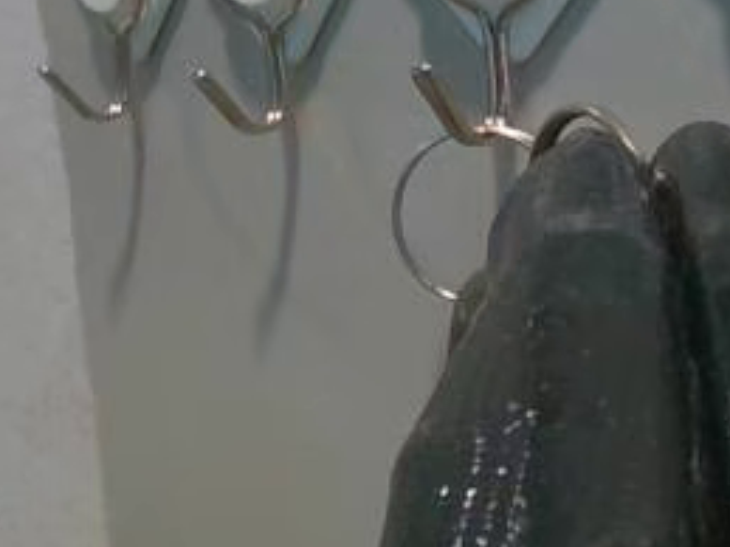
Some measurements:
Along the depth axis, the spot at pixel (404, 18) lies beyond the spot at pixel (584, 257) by 13 cm.
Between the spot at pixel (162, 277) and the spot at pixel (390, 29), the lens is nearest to the spot at pixel (390, 29).
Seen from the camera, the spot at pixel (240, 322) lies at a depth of 26 cm.
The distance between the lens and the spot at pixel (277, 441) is 25 cm.
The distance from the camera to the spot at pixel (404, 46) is 20 cm.
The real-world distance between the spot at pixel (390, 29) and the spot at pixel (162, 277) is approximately 10 cm.
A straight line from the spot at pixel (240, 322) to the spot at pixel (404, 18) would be 9 cm long.
